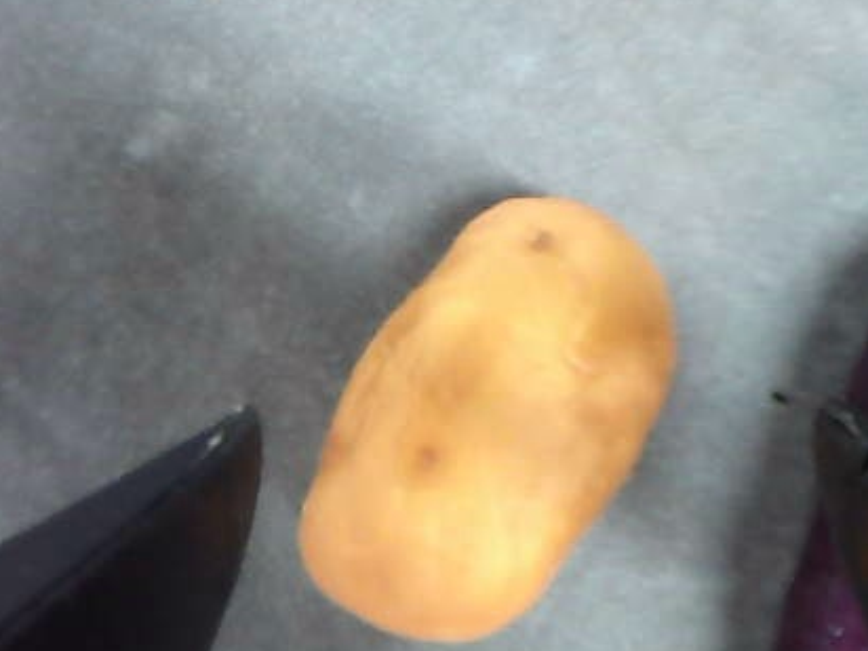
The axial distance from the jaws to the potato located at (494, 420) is 4 centimetres.
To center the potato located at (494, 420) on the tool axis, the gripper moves 1 centimetre left and 2 centimetres down.
